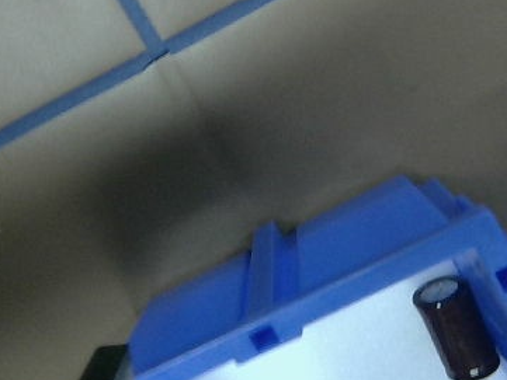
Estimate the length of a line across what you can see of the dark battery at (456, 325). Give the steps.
Physical span ≈ 5.7 cm
Opposite edges: (434, 279), (481, 379)
Span in the image = √((481 − 434)² + (379 − 279)²) = 110 px
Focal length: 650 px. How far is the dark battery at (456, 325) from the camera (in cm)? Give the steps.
Depth = focal length × physical span / span in the image = 650 × 5.7 / 110 = 33.7 cm
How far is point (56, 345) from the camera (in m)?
0.409
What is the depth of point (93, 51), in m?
0.374
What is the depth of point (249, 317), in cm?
26.5
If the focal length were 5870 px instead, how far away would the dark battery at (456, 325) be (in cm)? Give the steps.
Depth = focal length × physical span / span in the image = 5870 × 5.7 / 110 = 304.2 cm
